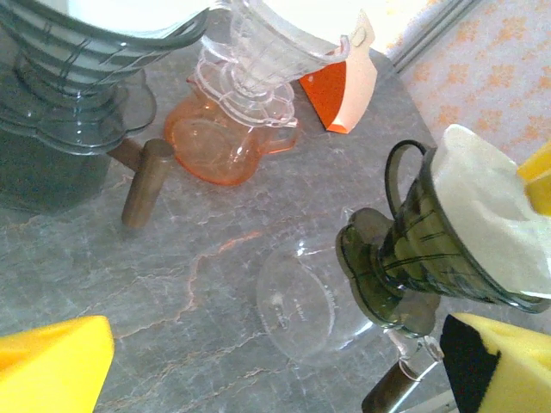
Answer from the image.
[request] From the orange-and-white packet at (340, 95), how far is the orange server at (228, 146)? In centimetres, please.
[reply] 23.5 centimetres
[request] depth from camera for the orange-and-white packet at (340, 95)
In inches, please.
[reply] 18.8 inches
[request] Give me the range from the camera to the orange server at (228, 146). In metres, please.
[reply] 0.315 metres
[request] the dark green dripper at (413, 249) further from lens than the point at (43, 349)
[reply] yes
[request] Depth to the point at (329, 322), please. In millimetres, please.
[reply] 336 millimetres
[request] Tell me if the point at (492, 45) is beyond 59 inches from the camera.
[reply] no
